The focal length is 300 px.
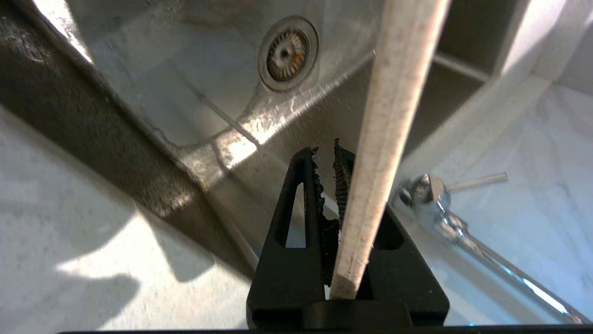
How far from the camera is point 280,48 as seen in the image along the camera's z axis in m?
0.46

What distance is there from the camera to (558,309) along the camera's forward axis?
381 mm

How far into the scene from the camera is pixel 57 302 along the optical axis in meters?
0.18

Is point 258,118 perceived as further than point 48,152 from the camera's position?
Yes

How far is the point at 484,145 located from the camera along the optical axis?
1.792 feet

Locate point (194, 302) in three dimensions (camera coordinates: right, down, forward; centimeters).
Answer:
(-9.5, 12.6, 27.8)

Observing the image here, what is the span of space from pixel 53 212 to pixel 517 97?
72.8 cm

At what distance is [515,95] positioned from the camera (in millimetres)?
583

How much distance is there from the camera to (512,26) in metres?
0.45

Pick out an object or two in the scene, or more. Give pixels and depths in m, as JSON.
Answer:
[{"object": "drain", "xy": [287, 53], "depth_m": 0.474}]

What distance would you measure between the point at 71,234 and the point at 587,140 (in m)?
0.73

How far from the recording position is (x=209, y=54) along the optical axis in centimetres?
39.3

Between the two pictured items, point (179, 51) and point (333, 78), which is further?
point (333, 78)

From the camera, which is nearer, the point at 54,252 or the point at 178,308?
the point at 54,252

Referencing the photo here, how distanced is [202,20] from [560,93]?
662 mm

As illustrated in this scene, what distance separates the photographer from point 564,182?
482mm

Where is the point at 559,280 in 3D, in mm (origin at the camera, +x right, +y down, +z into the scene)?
(377, 160, 416)

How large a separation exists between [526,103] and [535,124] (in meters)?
0.05
